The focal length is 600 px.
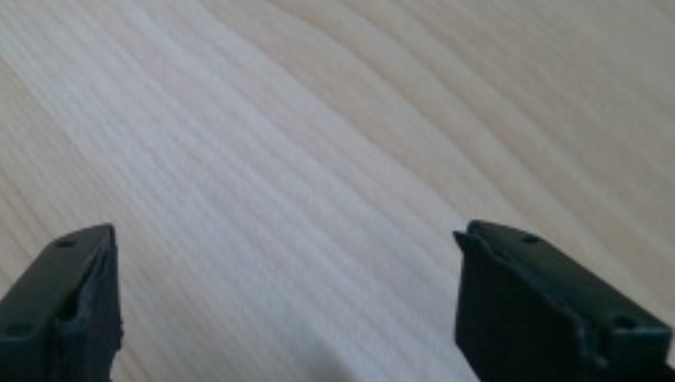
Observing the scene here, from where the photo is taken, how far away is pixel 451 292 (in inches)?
5.69

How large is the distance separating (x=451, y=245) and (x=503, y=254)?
59 mm

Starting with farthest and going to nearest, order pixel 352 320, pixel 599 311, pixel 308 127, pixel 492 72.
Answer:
pixel 492 72 > pixel 308 127 > pixel 352 320 > pixel 599 311

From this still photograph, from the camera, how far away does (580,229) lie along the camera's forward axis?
16.4cm

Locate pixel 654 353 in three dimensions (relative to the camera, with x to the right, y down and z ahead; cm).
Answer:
(3.5, 1.8, 7.2)

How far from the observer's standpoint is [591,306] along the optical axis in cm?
7.6

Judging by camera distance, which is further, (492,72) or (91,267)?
(492,72)

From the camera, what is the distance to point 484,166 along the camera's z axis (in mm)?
165

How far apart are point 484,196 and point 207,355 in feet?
0.269

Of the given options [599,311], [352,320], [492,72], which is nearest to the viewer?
[599,311]

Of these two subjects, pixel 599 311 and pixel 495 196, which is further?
pixel 495 196

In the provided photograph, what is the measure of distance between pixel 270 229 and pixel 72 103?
5.7 centimetres

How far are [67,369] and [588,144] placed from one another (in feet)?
0.507

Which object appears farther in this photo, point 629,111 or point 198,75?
point 629,111

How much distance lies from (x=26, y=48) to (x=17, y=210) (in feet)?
0.148

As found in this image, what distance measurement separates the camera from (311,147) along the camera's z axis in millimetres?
152

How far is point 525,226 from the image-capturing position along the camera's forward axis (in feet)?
0.523

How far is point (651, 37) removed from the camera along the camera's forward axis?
0.209 meters

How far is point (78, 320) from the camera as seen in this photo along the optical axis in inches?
2.70

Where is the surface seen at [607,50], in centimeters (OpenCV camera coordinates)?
(8.1, -4.2, 20.0)

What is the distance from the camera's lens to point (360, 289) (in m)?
0.138

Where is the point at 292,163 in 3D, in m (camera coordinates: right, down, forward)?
(-0.012, -0.007, 0.148)

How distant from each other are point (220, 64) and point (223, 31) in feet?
0.037
